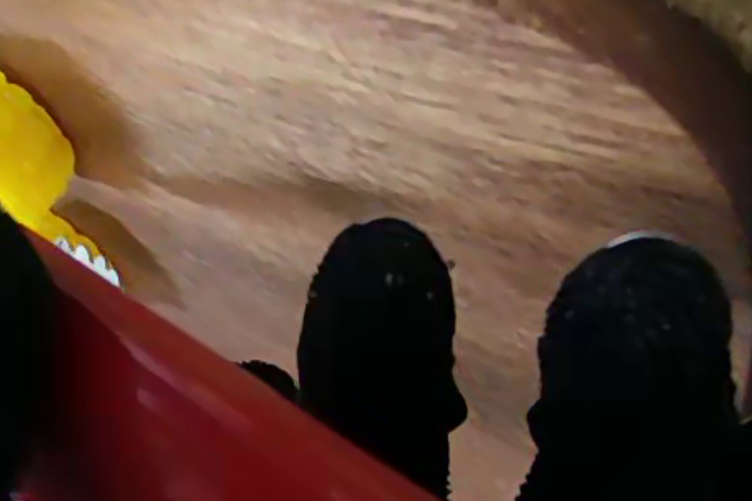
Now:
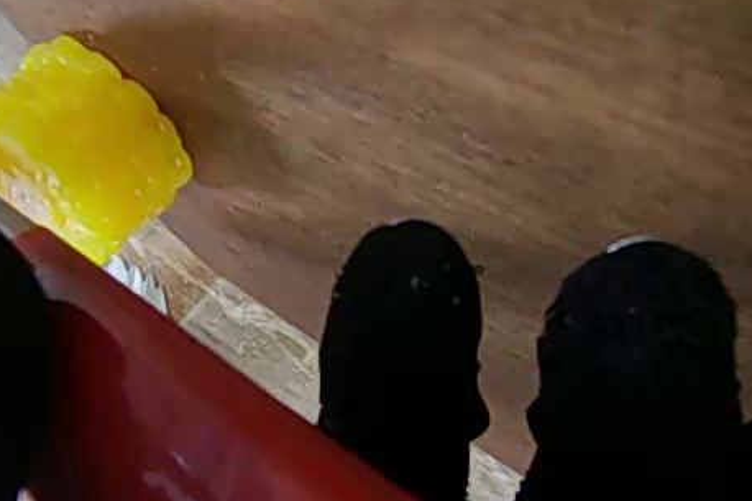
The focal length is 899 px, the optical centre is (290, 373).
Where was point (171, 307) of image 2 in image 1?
hidden
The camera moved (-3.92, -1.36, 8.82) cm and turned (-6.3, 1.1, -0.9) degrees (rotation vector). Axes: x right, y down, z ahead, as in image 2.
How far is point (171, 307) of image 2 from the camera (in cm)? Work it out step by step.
Match in image 1: hidden, so can't triangulate
Depth: about 39.7 cm
